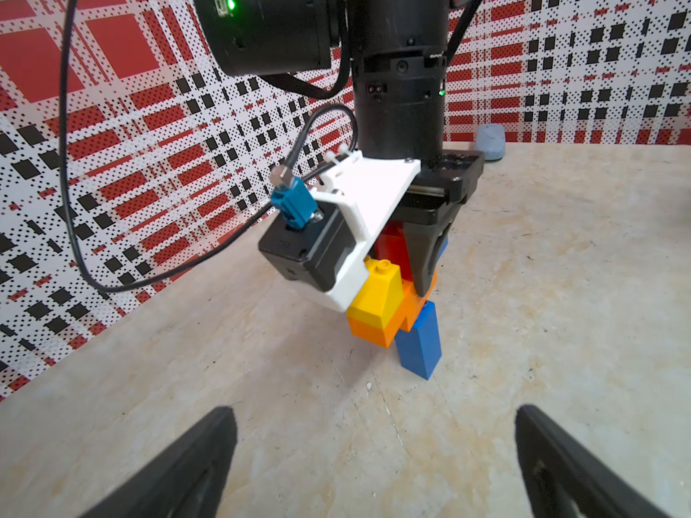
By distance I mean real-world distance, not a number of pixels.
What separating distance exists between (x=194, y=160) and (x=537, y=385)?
661mm

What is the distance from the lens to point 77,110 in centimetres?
47.5

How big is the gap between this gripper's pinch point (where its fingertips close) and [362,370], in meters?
0.231

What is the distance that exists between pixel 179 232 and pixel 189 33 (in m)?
0.344

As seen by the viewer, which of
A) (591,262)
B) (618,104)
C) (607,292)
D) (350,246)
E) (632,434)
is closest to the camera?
(350,246)

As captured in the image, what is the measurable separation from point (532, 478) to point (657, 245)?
1.338ft

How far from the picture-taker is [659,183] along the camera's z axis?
1.296ft

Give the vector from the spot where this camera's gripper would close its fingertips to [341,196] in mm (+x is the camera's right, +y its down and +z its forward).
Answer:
(-10, -75, 34)

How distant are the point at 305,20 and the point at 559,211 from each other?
1.450 ft

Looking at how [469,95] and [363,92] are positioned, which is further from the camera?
[469,95]

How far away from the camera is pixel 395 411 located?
0.899ft

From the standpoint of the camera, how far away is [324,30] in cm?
14.4

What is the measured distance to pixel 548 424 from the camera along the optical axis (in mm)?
77

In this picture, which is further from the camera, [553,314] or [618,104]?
[618,104]

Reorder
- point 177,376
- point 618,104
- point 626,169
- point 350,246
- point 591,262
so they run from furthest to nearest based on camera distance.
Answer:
point 618,104, point 626,169, point 177,376, point 591,262, point 350,246

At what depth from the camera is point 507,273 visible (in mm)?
354

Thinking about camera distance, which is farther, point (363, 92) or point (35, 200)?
point (35, 200)

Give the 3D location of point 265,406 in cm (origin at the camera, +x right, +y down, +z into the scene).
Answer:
(-8.4, 14.8, 32.2)

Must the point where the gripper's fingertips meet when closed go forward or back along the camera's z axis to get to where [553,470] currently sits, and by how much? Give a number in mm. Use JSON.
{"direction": "back", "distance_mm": 25}

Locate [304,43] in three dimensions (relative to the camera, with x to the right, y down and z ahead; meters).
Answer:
(-0.020, -0.100, 0.146)

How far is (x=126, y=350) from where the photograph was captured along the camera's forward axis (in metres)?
0.465

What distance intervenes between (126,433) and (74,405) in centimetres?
11.9

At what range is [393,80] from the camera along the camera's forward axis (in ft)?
0.500

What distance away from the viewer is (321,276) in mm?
123

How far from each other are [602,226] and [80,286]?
812mm

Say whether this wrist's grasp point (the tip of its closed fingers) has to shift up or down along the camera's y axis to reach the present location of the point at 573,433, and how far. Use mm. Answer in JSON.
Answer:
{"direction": "down", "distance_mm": 80}

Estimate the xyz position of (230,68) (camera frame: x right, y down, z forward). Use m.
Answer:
(-0.056, -0.088, 0.149)
